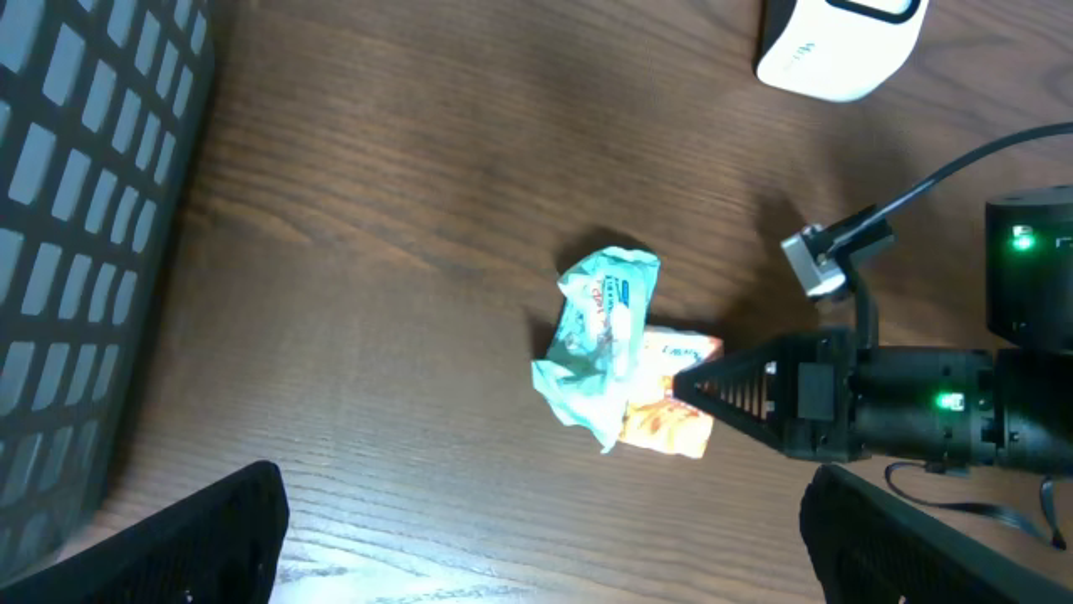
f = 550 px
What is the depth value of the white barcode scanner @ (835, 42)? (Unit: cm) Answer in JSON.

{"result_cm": 35.5}

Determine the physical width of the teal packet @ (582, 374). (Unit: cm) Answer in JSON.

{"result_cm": 5.1}

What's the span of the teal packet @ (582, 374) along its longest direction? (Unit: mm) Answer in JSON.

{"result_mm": 112}

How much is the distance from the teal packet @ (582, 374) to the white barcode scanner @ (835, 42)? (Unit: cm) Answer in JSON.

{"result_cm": 27.5}

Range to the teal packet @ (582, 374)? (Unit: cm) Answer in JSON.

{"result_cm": 31.5}

